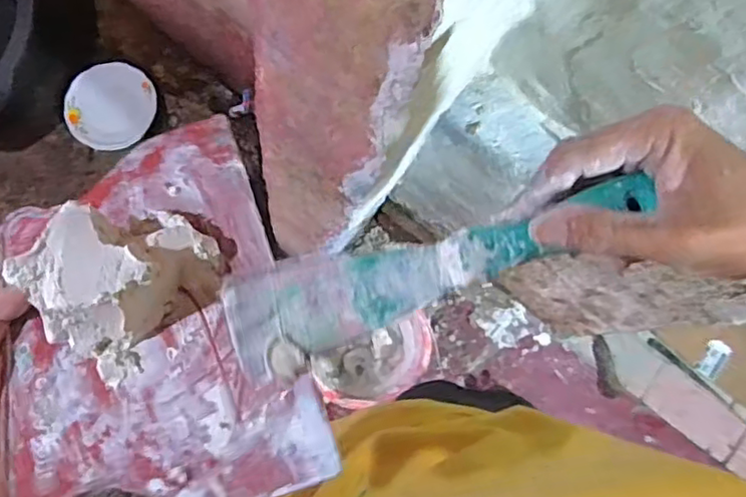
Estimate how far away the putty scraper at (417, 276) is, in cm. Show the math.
Edge pixels: (233, 345), (650, 175)
Physical span ≈ 20.2 cm
Apparent span = √((650 − 233)² + (345 − 175)²) = 450 px
Focal length ≈ 640 px
Distance = focal length × physical span ÷ apparent span = 640 × 20.2 ÷ 450 = 28.7 cm
